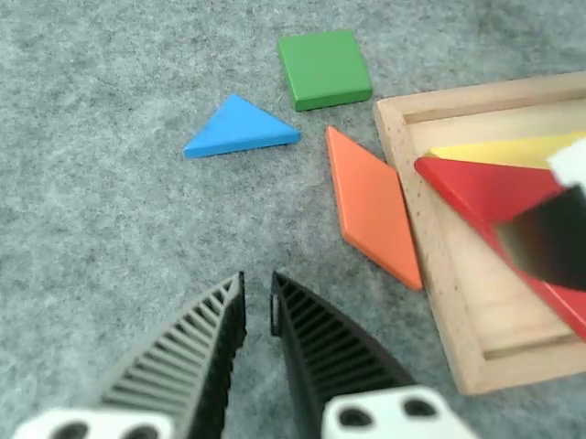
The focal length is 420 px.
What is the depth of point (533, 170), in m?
0.16
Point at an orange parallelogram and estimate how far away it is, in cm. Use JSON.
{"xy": [374, 207], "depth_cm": 15.5}
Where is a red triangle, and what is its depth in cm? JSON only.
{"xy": [485, 192], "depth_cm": 15.2}
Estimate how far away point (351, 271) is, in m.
0.15
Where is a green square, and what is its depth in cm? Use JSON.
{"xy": [325, 69], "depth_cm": 17.5}
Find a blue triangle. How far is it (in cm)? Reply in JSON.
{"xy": [240, 128], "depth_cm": 16.4}
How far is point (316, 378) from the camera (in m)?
0.09
